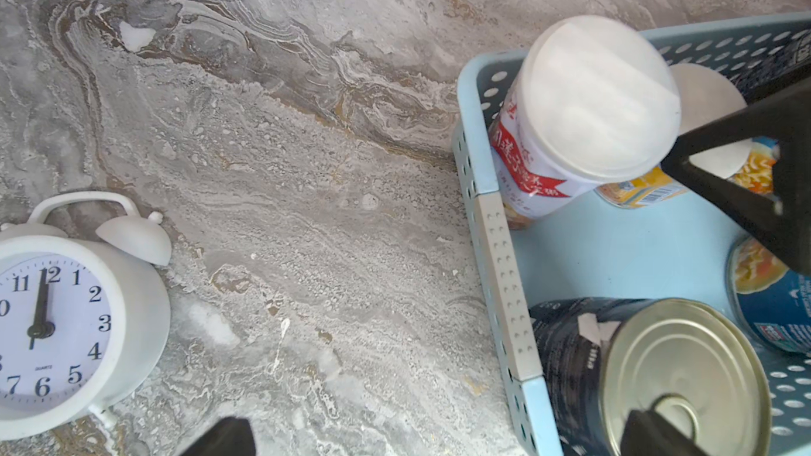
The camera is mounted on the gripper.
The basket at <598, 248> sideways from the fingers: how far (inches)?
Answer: Probably 4.3 inches to the right.
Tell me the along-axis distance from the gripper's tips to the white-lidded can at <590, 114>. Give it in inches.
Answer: About 3.3 inches along the axis.
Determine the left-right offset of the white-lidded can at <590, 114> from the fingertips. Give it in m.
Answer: Roughly 0.057 meters to the right.
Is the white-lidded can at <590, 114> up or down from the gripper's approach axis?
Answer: The gripper should go up.
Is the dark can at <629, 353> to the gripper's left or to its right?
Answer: That's right.
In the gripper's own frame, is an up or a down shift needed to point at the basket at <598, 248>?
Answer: In the gripper's frame, the vertical direction toward the basket at <598, 248> is down.
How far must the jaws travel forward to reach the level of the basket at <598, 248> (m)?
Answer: About 0.165 meters, forward only.
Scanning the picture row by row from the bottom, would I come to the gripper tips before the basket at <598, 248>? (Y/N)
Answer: Y.
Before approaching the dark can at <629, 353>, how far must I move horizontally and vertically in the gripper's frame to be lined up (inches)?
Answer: Shift 2.9 inches to the right and 1.1 inches down.
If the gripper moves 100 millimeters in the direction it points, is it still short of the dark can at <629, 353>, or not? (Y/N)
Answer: N
